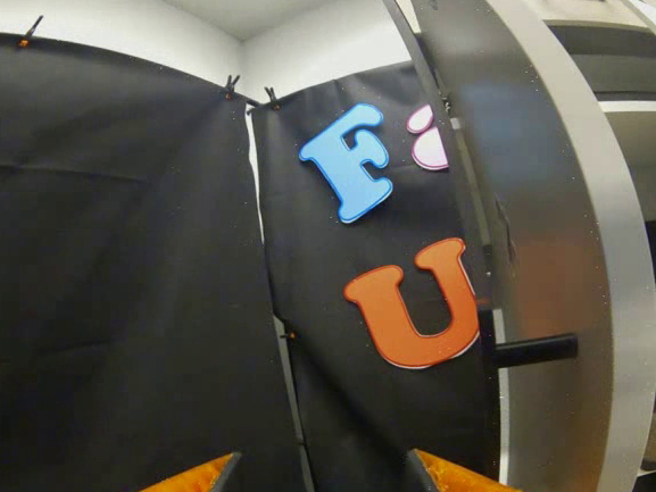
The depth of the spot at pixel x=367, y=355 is 95.9 cm.
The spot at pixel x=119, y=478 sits 45.0 cm from the camera.
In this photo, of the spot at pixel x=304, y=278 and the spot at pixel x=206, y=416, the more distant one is the spot at pixel x=304, y=278.
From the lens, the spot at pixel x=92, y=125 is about 61.7 cm away.
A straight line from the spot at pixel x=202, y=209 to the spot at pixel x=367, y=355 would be 62.1 cm long.
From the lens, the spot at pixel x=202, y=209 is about 85.6 cm away.
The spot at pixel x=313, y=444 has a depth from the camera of 95.3 cm.
